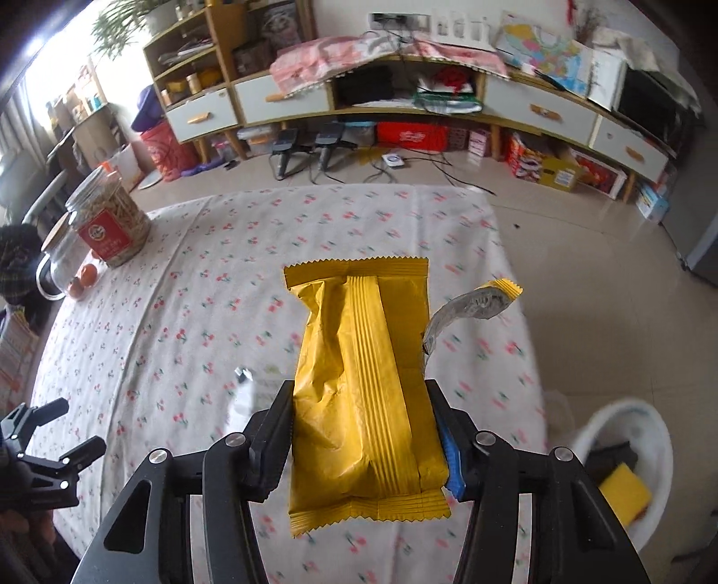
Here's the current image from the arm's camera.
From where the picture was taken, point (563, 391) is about 47 cm away.
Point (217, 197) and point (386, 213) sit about 26 cm from each other.
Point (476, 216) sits 29 cm from the camera.
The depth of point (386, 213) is 29 cm.
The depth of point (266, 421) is 9 cm.
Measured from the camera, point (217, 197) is 35 cm away.
